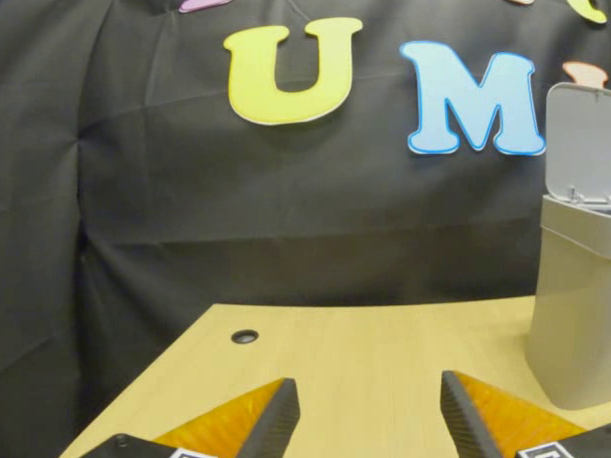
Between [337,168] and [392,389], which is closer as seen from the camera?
[392,389]

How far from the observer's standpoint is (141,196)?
78.0 cm

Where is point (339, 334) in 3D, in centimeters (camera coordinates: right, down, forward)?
(6.0, 22.5, 56.7)

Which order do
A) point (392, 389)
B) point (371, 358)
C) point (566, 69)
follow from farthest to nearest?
1. point (566, 69)
2. point (371, 358)
3. point (392, 389)

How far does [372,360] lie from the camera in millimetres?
464

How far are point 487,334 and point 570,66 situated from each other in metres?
0.87

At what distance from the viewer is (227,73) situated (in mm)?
702

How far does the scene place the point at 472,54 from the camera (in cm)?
61.1

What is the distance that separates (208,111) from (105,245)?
1.736 ft

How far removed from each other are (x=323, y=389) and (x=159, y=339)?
2.178 feet

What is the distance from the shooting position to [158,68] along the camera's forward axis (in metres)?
0.73

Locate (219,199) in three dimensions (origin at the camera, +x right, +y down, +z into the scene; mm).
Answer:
(-208, -82, 744)

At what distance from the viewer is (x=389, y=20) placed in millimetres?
631

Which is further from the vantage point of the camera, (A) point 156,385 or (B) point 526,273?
(B) point 526,273

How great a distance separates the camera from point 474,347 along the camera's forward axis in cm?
44.6

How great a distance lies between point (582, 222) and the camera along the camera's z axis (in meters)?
0.25

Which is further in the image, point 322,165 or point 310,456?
point 322,165

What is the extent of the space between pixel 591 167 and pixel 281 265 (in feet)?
2.21

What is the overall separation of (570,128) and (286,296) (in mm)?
710

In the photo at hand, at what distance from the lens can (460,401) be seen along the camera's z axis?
0.308 feet

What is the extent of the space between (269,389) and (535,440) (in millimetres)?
108

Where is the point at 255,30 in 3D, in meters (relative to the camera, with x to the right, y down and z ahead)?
(-0.156, -0.582, 0.674)

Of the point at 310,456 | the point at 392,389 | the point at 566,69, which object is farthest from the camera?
the point at 566,69
